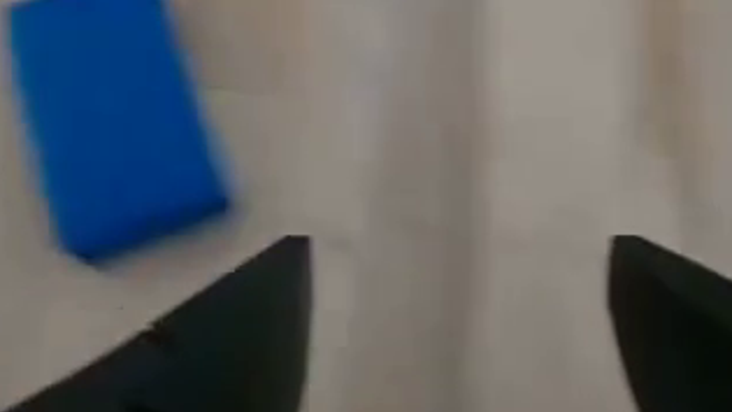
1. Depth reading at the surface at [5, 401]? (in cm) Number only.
15.3
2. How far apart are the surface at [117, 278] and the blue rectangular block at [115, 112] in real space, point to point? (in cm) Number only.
3.5
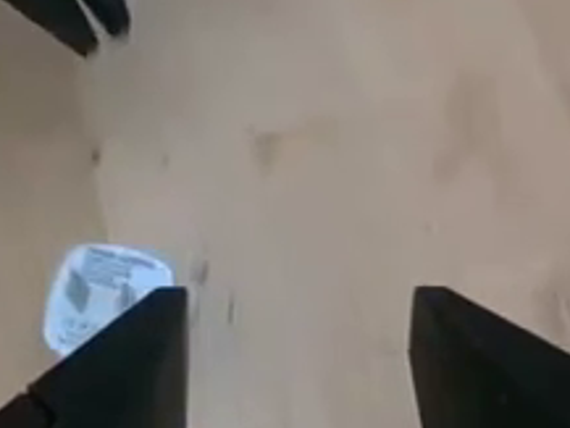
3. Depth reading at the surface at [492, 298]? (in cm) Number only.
23.7
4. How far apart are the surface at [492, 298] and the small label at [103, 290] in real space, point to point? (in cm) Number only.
10.5
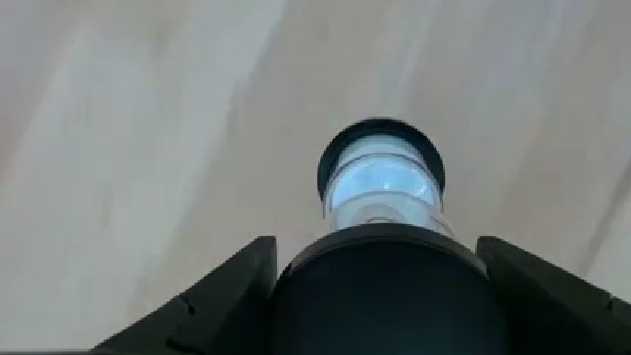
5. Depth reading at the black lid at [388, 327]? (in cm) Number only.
8.7
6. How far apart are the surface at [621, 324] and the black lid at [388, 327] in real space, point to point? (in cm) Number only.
3.7
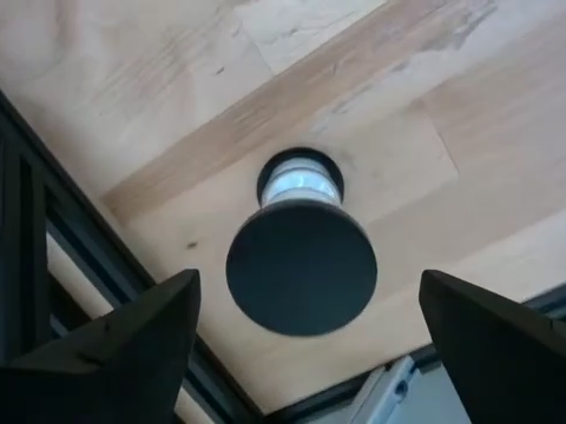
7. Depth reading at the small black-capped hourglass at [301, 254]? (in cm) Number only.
11.7
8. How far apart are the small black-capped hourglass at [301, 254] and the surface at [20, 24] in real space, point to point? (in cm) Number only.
19.3
